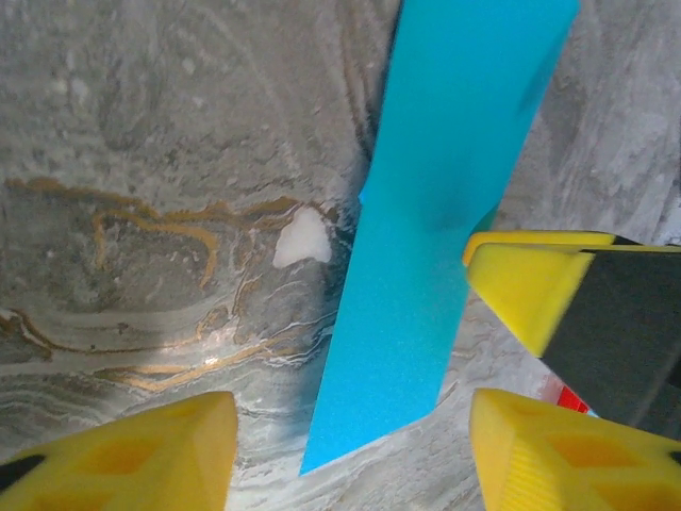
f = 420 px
Left or right of the claw is the part-folded turquoise paper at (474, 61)? Return JSON. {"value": "right"}
From where this photo was taken, how far away is the part-folded turquoise paper? Report lengths in m. Return JSON. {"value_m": 0.151}
